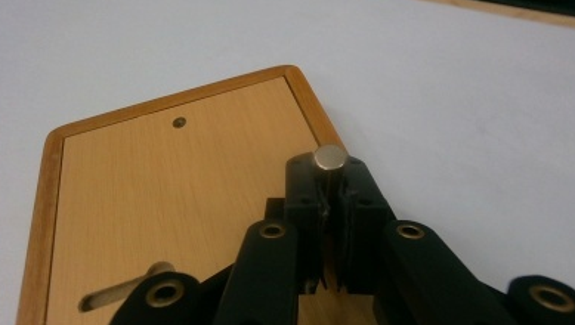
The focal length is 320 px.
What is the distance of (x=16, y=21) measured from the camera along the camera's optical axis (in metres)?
0.274

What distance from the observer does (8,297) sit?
12.8 cm

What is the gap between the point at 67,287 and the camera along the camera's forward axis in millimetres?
89

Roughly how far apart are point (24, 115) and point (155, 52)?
0.091 m

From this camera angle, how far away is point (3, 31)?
0.265 metres

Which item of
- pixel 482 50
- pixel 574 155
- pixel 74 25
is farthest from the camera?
pixel 74 25

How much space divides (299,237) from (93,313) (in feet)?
0.193

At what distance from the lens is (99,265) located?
0.300 feet

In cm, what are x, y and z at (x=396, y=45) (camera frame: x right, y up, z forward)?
(7.6, 8.2, 22.4)

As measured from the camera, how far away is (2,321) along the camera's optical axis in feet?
0.403

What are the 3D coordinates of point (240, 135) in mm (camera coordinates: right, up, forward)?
(-18, 11, 125)

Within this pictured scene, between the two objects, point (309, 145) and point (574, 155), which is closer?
point (309, 145)

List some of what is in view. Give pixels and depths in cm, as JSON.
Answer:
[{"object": "small metal peg", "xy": [330, 158], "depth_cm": 8.8}, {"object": "board", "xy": [170, 204], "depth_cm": 10.2}]

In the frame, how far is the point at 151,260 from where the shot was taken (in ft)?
0.298

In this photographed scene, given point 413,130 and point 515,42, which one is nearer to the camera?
point 413,130

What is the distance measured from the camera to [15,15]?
0.926ft

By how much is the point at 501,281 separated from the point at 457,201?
0.037 metres

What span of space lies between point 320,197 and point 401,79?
0.144 m
